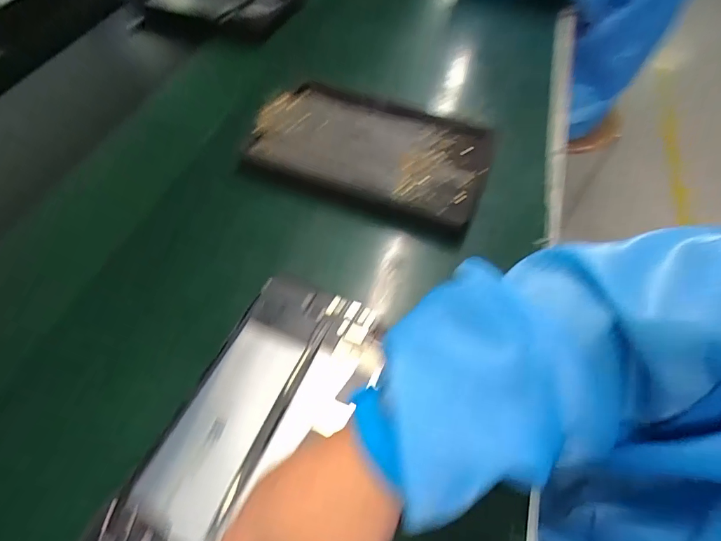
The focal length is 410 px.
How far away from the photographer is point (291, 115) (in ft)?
1.488

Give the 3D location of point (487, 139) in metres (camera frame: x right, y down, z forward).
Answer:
(0.140, -0.145, 0.455)

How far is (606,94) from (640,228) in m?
1.496

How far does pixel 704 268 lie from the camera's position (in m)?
0.193

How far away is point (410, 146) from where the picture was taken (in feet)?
1.457

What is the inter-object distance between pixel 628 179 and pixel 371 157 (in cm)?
181.5

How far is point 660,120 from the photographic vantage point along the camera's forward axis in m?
1.522

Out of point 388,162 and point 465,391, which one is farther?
point 388,162

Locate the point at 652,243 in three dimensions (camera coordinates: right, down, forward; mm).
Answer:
(156, -14, 221)

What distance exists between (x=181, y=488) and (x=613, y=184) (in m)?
2.035

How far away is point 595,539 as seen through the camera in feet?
0.803

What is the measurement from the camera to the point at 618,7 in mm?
656

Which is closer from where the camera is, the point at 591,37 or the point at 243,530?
the point at 243,530

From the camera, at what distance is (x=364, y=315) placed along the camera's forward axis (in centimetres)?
31.8

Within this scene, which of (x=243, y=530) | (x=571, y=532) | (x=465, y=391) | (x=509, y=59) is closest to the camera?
(x=465, y=391)

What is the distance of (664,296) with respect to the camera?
0.192 metres

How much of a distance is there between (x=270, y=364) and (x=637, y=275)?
234mm

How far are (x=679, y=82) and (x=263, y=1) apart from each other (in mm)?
1468

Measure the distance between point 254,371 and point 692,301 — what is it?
0.259m

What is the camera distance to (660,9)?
0.681m

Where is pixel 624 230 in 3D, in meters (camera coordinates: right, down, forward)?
(1.292, -0.194, 2.017)

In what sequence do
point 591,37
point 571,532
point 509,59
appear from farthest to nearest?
point 591,37
point 509,59
point 571,532
